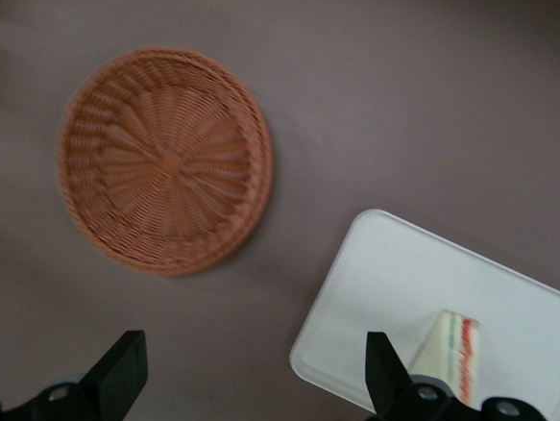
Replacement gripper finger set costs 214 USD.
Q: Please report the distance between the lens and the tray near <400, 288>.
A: 20.2 in.
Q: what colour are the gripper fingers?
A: The gripper fingers are black.
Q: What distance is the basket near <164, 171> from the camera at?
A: 21.0 in.
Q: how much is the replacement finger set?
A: 214 USD
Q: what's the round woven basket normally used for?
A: holding bread, fruit or small items
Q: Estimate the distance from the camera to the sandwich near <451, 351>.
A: 18.3 in.
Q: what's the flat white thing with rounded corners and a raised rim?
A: a tray
